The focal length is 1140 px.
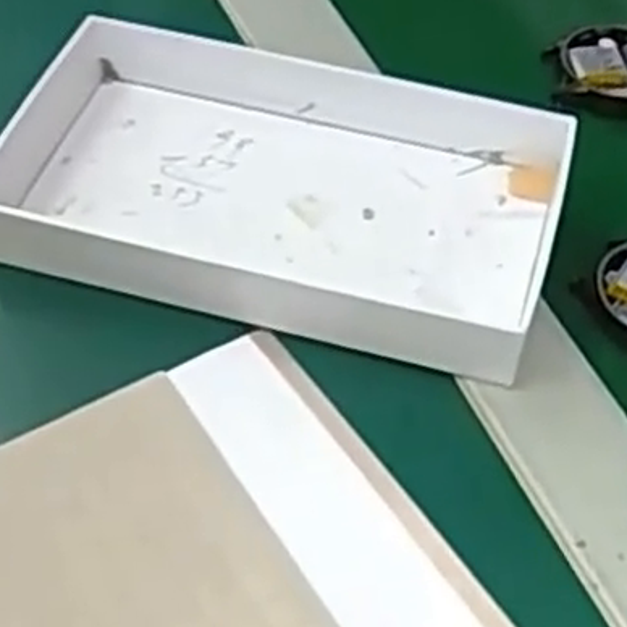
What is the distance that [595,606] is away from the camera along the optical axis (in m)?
0.300

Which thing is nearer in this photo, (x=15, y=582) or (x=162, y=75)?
(x=15, y=582)

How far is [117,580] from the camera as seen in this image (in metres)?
0.310

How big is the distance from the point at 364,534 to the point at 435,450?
0.130 ft

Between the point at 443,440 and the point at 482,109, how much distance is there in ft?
0.396

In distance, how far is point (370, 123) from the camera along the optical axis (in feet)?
1.321

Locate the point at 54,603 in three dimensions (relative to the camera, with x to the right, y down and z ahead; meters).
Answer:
(-0.069, 0.078, 0.306)

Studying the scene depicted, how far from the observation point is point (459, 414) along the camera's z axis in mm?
339

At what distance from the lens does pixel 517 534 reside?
317 millimetres

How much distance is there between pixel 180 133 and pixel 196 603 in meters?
0.173

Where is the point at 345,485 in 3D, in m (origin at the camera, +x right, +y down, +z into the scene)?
(0.009, 0.049, 0.320)

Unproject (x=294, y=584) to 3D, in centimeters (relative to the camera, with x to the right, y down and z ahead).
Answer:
(-0.5, 7.3, 30.7)

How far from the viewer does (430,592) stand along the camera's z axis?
300 mm

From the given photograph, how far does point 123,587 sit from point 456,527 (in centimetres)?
9.4

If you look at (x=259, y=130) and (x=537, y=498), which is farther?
(x=259, y=130)

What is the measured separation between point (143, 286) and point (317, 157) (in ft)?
0.287

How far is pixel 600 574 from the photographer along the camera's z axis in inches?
11.96

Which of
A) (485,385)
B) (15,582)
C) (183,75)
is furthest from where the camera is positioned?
(183,75)

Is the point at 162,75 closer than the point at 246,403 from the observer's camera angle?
No

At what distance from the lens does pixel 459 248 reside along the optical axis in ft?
1.232

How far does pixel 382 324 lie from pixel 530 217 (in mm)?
81

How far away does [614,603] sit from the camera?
11.76 inches

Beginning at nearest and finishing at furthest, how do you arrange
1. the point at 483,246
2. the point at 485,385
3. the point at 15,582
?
the point at 15,582, the point at 485,385, the point at 483,246
